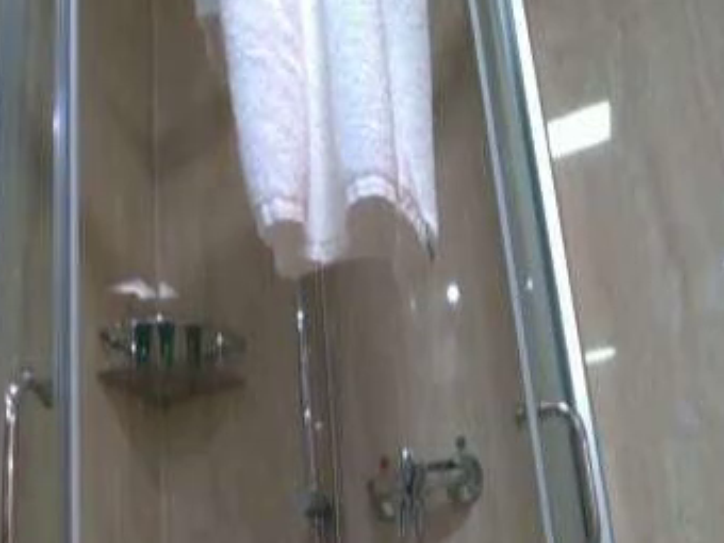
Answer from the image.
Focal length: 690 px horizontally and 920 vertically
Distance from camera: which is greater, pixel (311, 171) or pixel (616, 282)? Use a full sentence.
Comparing how far pixel (311, 171) and pixel (616, 282) are from the camera, the farther is pixel (616, 282).

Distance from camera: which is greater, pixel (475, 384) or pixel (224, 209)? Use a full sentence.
Comparing how far pixel (475, 384) and pixel (224, 209) are from the camera, the farther is pixel (224, 209).

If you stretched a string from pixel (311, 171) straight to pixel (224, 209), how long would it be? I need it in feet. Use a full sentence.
The estimated distance from pixel (224, 209) to pixel (311, 171) is 3.4ft.

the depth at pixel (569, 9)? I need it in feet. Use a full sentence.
The camera's distance to pixel (569, 9) comes out to 4.5ft.

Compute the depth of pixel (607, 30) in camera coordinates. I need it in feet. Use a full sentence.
Pixel (607, 30) appears at a camera distance of 4.4ft.

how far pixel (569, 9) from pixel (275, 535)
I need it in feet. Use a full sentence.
The distance separating pixel (569, 9) and pixel (275, 535) is roughly 3.0ft.

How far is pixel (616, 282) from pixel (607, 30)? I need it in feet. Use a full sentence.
The straight-line distance between pixel (616, 282) and pixel (607, 30) is 1.2ft.

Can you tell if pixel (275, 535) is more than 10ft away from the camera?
No.

